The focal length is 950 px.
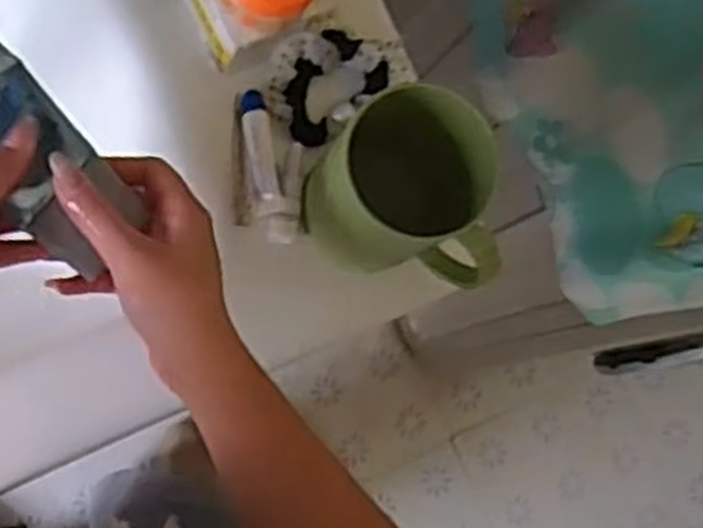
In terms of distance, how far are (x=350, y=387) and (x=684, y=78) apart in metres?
0.81

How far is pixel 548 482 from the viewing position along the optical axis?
5.188 feet

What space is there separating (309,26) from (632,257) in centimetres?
46.4

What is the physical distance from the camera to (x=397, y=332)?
4.962 ft

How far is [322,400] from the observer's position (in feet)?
4.90

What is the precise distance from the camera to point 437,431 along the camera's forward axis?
152.9 centimetres

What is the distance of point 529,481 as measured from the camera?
1.57 metres

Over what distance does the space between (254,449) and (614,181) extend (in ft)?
1.91

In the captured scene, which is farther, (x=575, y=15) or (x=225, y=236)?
(x=575, y=15)

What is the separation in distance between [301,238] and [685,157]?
15.42 inches

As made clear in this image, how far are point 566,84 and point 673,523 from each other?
0.95m

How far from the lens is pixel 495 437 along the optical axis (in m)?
1.56

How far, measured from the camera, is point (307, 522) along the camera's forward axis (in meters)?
0.44

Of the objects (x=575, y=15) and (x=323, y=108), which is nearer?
(x=323, y=108)

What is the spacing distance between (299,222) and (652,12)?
38.1 centimetres

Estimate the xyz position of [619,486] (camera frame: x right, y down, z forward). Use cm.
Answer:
(42.8, 36.7, 161.9)

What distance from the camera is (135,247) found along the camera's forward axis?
0.46m

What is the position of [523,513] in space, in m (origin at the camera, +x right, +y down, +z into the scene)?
(0.267, 0.397, 1.540)

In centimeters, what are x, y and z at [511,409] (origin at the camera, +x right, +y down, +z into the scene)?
(25.0, 23.6, 157.7)

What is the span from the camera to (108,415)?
0.54 meters
